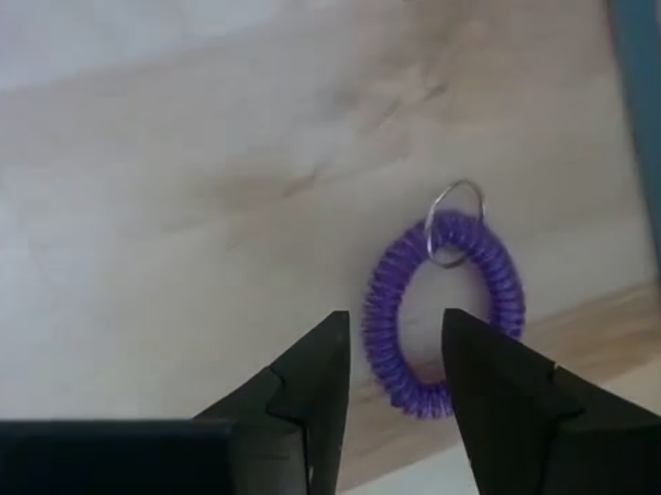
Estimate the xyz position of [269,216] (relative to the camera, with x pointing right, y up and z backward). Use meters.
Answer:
(-0.016, 0.008, -0.117)

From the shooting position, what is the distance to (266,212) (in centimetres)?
11.7

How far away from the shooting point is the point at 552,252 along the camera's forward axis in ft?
0.422

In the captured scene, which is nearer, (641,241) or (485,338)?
(485,338)

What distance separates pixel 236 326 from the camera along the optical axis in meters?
0.119

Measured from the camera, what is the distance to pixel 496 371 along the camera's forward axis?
0.073 meters

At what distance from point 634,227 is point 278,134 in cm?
11.0

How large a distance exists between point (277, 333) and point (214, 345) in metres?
0.017

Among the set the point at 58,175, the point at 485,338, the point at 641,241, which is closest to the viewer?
the point at 485,338

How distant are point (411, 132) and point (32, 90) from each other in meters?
0.091

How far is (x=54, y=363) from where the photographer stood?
11.5 centimetres

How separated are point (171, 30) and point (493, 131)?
3.41 inches

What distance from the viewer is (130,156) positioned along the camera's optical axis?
0.365 ft

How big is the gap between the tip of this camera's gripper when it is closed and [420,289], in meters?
0.019

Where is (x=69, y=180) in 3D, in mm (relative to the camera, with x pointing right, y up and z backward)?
(-62, 16, -110)

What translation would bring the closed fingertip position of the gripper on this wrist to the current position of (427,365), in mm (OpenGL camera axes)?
(11, -14, -19)

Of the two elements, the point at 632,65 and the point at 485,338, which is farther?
the point at 632,65

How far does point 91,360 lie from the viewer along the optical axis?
11.6 centimetres

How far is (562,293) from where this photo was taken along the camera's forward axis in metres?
0.130

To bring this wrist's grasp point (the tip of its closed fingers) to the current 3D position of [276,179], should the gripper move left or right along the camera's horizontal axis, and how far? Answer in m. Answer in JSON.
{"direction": "left", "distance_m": 0.031}

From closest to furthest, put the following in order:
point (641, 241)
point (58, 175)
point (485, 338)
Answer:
1. point (485, 338)
2. point (58, 175)
3. point (641, 241)

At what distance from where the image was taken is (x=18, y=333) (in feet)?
0.370

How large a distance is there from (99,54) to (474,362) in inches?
4.26

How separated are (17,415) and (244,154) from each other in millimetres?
86

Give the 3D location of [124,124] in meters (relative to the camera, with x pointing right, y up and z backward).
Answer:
(-0.049, 0.030, -0.110)

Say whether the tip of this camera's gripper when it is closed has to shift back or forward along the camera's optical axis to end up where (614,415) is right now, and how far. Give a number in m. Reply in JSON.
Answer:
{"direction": "back", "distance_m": 0.053}
